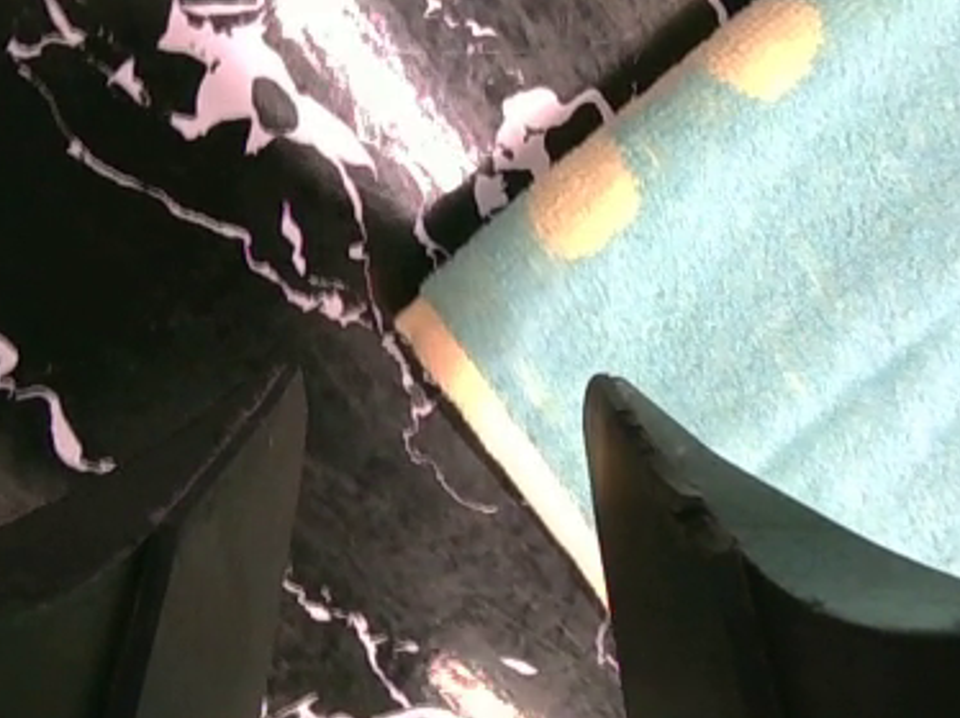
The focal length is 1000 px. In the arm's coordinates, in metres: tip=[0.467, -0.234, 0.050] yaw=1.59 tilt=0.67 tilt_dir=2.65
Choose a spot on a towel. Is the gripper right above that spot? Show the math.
Towel: at (927, 239)
Going straight down, the gripper lands at: (378, 325)
Offset right in the image ≈ 0.115 m
Offset up in the image ≈ 0.009 m
Image right, in the arm's axes = (cos(yaw), sin(yaw)) = (cos(1.59), sin(1.59)) = (-0.019, 1.000)
Image up, in the arm's axes = (-sin(yaw), cos(yaw)) = (-1.000, -0.019)
Move = offset right × image right + offset up × image up = 0.115 × (-0.019, 1.000) + 0.009 × (-1.000, -0.019) = (-0.011, 0.115) m
Target = tip + move = (0.467, -0.234) + (-0.011, 0.115) = (0.456, -0.119) m
Distance to move = √((-0.011)² + 0.115²) = 0.116 m
Lined up (within 0.02 m)? 0.116 ≥ 0.02, so no
